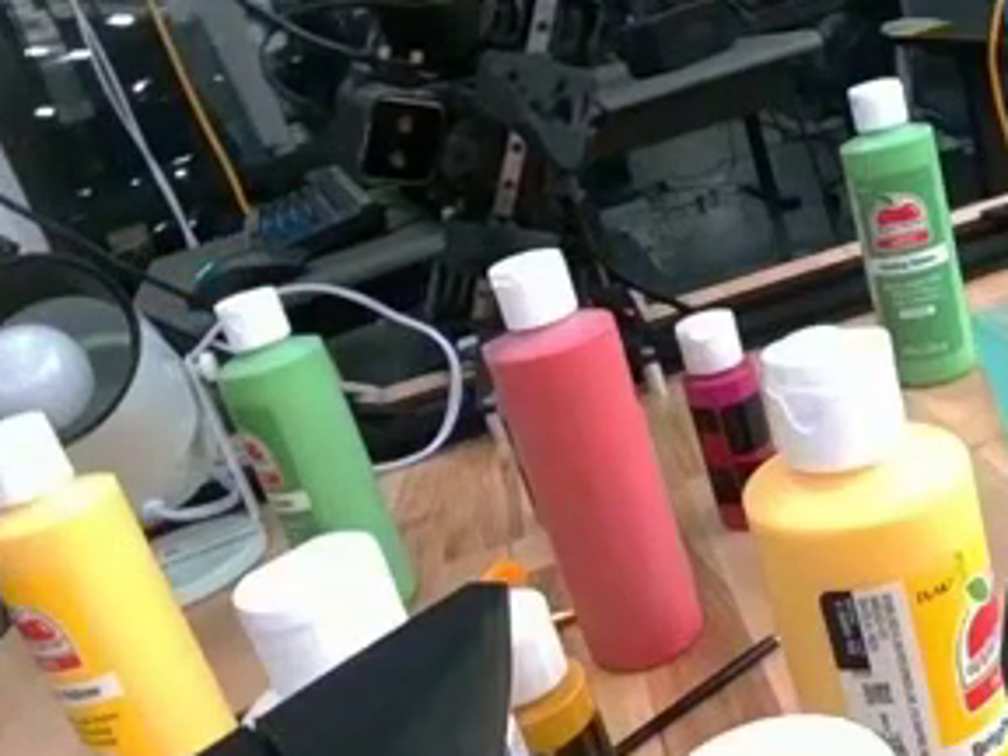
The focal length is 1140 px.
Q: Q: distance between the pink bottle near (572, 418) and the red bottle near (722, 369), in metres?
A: 0.116 metres
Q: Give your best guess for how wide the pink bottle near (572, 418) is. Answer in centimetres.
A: 4.6 centimetres
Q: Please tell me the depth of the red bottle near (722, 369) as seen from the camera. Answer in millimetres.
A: 501 millimetres
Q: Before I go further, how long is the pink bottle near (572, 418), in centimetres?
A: 16.4 centimetres
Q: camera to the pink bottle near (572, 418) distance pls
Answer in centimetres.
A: 40.3 centimetres
